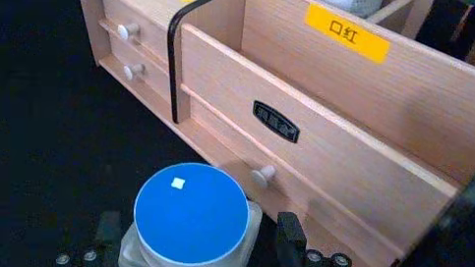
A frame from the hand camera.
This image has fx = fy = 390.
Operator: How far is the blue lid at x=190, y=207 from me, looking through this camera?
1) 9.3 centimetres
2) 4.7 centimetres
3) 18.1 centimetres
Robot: 3) 18.1 centimetres
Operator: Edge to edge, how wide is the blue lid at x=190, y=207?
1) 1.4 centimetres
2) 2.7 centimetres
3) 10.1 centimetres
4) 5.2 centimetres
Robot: 4) 5.2 centimetres
